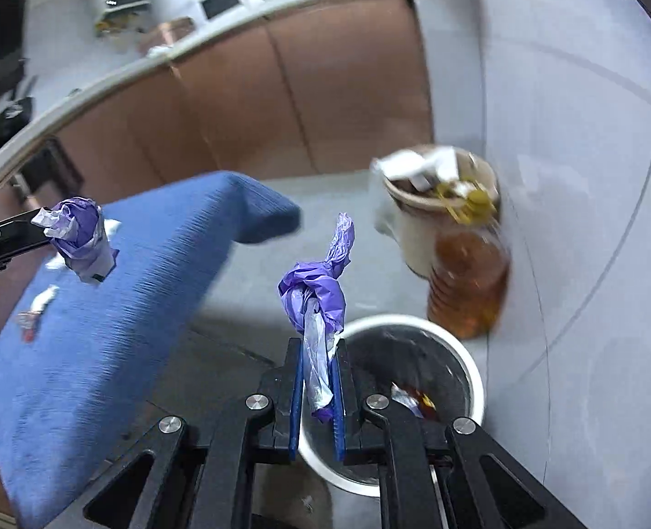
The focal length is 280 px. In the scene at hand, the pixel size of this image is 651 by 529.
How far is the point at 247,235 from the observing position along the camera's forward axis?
1.359ft

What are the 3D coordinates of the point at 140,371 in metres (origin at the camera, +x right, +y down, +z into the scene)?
(-0.178, 0.102, 0.213)

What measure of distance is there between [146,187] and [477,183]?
0.977m

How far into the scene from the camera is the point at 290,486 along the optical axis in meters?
0.408

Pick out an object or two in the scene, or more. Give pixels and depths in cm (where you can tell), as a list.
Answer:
- amber oil bottle [470,280]: 46.5 cm
- red wrapper [29,324]
- blue cloth-covered table [119,312]: 22.4 cm
- white-rimmed trash bin [466,365]: 31.1 cm

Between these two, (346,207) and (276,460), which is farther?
(346,207)

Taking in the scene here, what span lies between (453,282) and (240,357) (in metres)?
0.549

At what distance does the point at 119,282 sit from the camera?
10.33 inches

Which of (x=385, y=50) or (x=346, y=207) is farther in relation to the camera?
(x=346, y=207)

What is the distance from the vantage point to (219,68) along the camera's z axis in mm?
789

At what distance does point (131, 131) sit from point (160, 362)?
87.5 cm

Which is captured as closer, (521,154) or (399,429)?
(399,429)

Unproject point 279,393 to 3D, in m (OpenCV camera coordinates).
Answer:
(-0.014, 0.040, 0.081)

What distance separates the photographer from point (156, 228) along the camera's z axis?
0.325 metres

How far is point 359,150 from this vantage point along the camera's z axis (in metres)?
0.943

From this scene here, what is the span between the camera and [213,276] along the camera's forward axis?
0.325 m

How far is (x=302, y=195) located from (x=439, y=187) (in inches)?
30.87

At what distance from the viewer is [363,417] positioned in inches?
2.88
